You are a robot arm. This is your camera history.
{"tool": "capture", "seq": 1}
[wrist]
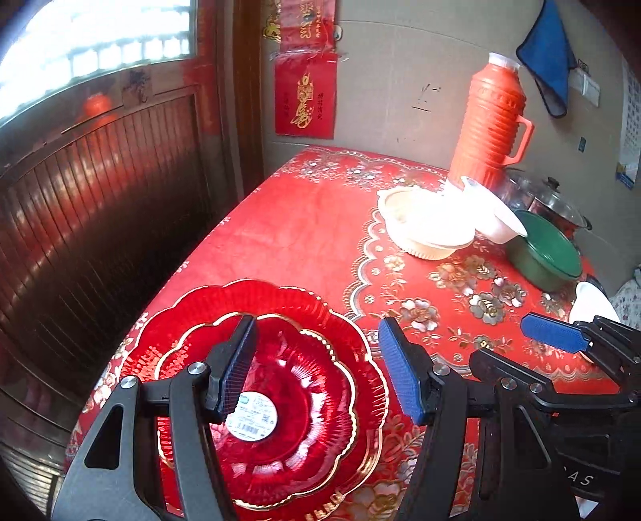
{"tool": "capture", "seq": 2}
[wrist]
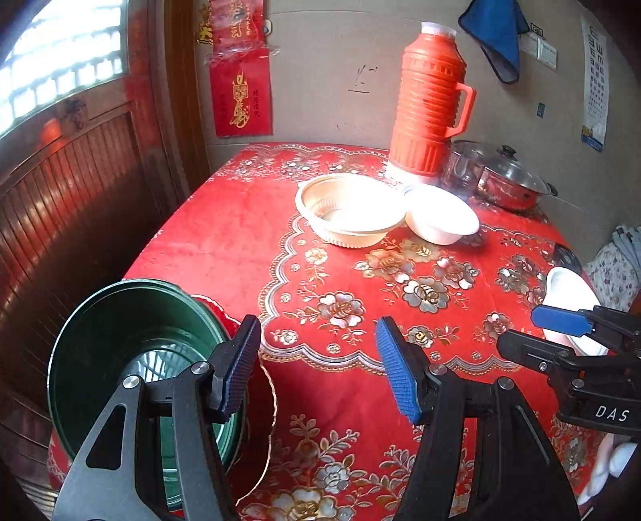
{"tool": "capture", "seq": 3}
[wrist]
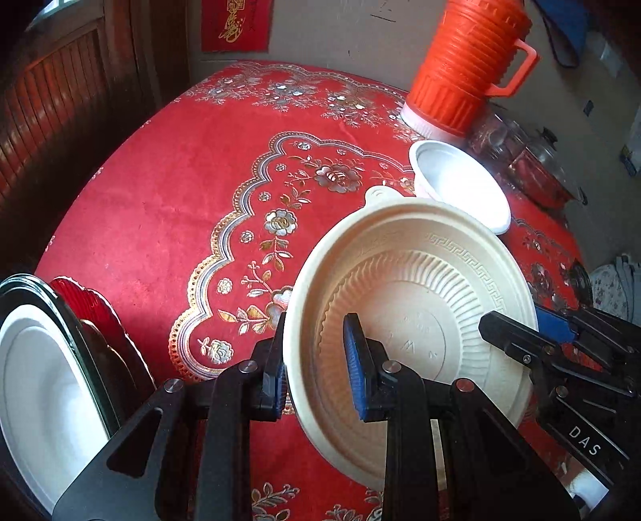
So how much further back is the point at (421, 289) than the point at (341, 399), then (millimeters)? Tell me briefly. Looks like 40 mm.
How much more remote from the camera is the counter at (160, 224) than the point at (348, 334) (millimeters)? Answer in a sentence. The counter at (160, 224) is 82 mm farther back.
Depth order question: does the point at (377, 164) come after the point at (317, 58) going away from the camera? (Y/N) N
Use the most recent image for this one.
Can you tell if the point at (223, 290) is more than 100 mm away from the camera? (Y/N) Y
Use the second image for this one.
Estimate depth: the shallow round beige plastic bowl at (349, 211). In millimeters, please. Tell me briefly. 372 mm from the camera.
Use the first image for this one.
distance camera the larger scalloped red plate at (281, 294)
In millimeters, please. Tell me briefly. Approximately 208 mm.
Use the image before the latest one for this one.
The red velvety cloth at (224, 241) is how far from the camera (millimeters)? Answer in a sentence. Its depth is about 320 mm.
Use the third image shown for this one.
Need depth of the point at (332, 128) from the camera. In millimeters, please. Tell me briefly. 283 mm or so.
